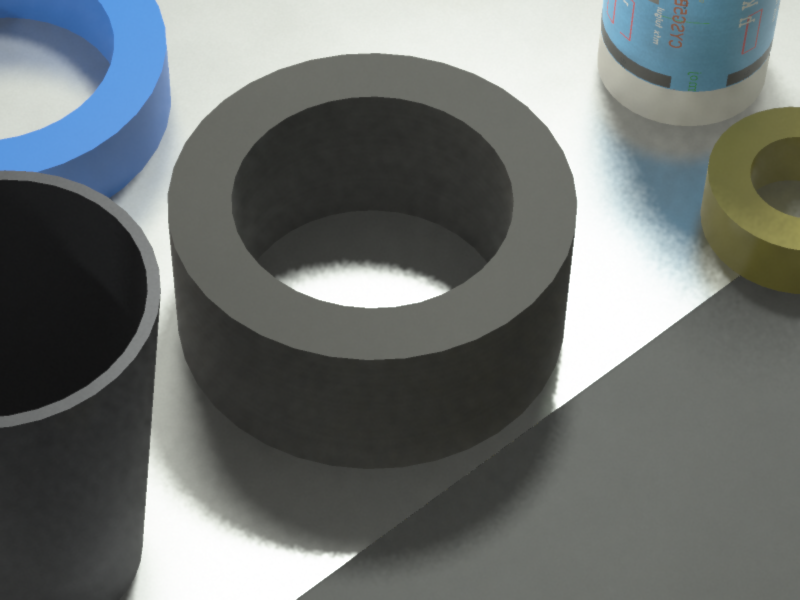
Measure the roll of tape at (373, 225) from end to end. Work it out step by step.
True size ≈ 12.0 cm
Endpoints: (373, 53), (373, 468)
Size in pixels = 468 − 53 = 415 px
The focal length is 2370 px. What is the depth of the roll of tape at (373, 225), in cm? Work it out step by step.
Depth = focal length × true size ÷ size in pixels = 2370 × 12.0 ÷ 415 = 68.5 cm
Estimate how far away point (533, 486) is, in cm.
63.8
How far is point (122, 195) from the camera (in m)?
0.702
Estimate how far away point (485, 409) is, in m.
0.635
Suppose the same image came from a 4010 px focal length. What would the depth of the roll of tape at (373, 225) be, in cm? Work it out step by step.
Depth = focal length × true size ÷ size in pixels = 4010 × 12.0 ÷ 415 = 116.0 cm
